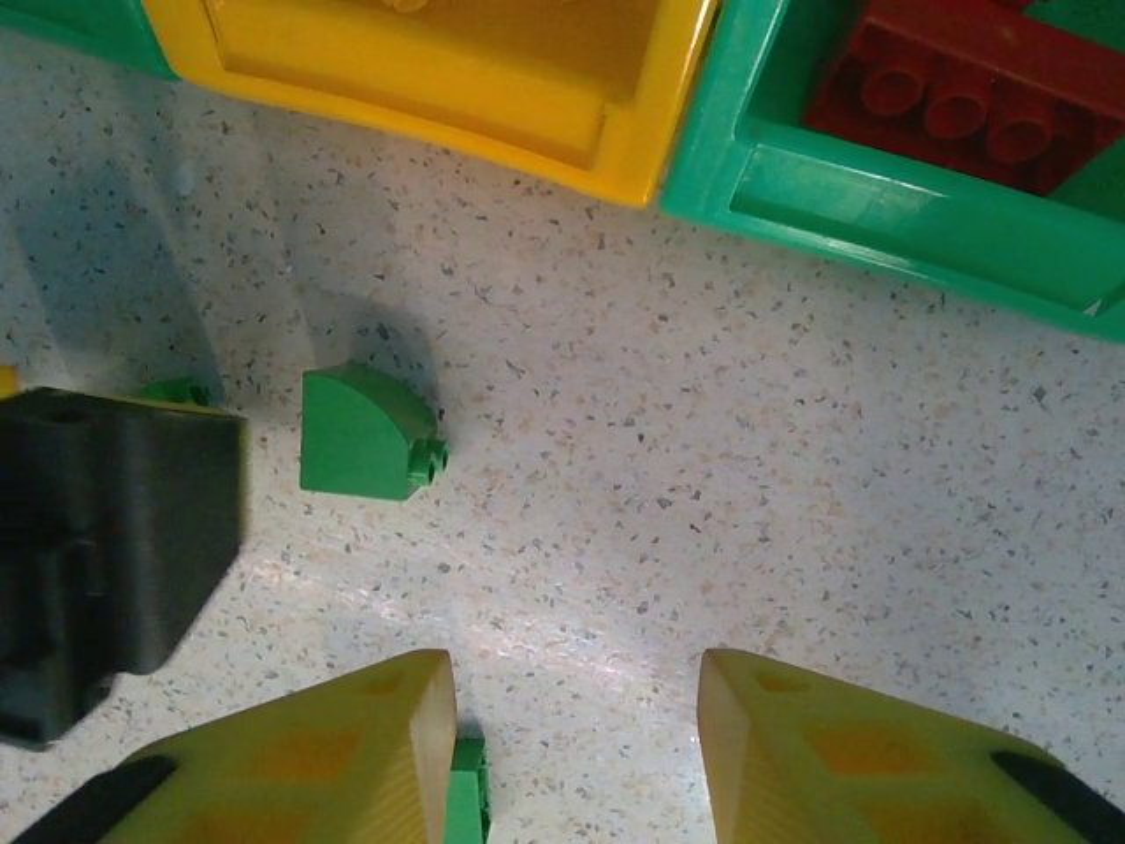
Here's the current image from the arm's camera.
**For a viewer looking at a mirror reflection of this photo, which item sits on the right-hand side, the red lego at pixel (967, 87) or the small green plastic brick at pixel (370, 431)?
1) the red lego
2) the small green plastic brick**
2) the small green plastic brick

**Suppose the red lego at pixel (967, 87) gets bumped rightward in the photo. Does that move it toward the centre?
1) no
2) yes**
1) no

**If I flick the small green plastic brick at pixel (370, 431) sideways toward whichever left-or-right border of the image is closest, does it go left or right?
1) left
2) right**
1) left

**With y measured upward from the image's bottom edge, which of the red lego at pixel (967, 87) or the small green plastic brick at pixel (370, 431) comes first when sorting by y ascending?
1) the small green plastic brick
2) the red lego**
1) the small green plastic brick

